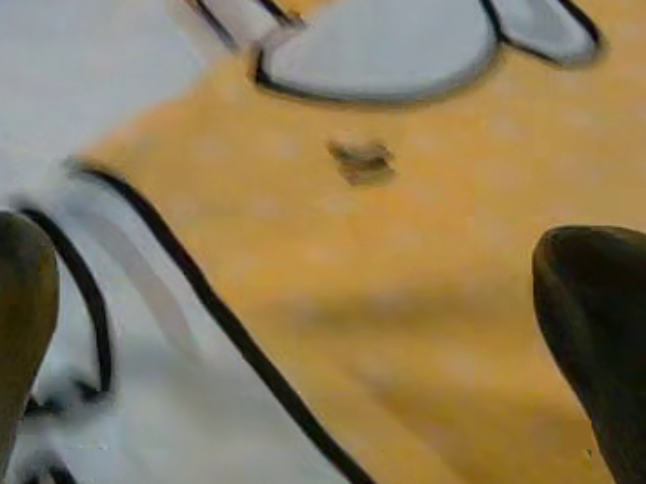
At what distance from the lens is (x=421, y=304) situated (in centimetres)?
25.7

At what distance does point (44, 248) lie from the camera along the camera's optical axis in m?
0.099

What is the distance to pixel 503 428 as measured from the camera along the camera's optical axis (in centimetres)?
24.6

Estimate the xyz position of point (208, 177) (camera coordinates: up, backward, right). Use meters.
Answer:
(0.024, -0.277, -0.044)

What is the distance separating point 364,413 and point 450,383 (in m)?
0.029

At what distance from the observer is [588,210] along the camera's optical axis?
0.905 feet

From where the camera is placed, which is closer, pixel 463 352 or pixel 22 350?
pixel 22 350

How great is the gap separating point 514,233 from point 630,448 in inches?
7.24

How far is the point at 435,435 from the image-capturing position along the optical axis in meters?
0.248

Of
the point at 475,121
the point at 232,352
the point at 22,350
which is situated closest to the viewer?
the point at 22,350

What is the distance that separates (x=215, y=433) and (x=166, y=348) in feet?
0.105

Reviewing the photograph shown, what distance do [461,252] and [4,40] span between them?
9.70 inches

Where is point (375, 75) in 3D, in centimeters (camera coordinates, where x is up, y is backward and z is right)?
(6.9, -30.8, 2.1)

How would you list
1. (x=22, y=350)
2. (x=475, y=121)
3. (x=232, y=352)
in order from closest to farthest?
(x=22, y=350)
(x=232, y=352)
(x=475, y=121)

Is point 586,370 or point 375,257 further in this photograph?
point 375,257

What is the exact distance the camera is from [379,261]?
10.41 inches

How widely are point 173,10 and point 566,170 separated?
0.229 meters

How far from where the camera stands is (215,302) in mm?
256

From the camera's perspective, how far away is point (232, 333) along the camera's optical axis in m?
0.252

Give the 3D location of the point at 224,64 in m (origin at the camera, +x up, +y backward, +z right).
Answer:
(0.073, -0.301, -0.041)

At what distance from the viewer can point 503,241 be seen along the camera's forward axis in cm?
26.8

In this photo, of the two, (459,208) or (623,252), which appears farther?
(459,208)

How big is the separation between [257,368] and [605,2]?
237mm
